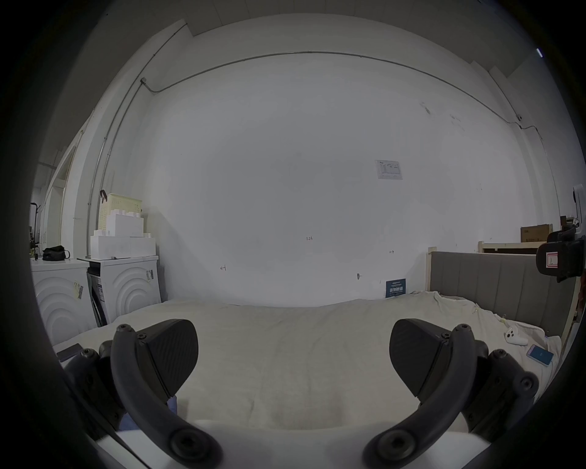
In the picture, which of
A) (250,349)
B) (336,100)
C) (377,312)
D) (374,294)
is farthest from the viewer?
(336,100)

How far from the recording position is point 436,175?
1.137m

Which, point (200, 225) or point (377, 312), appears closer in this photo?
point (377, 312)

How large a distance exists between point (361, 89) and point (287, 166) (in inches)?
46.47

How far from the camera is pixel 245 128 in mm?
1263

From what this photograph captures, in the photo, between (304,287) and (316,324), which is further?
(304,287)

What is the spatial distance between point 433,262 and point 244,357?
130.9 centimetres

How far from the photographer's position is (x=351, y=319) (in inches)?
31.93

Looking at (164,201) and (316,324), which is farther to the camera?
(164,201)

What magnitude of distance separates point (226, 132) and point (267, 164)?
54.1cm

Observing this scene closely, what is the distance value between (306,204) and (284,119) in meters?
0.771

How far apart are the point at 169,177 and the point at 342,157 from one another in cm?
154.0

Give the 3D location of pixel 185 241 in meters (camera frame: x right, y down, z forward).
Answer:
(-0.890, 0.052, 1.247)

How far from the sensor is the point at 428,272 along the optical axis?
3.422ft

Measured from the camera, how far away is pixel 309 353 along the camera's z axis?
550 mm

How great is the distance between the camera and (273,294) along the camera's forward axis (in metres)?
1.172

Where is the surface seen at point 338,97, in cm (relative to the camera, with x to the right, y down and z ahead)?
(40.8, -126.7, 122.7)

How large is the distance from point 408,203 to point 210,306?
5.411 feet

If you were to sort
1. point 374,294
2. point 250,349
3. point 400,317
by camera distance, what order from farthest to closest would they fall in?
point 374,294 > point 400,317 > point 250,349

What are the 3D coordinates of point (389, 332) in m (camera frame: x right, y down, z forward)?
(0.428, 0.432, 0.616)

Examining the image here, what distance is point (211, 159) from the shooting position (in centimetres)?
127.0

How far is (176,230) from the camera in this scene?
49.59 inches

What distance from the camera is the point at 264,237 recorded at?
47.41 inches
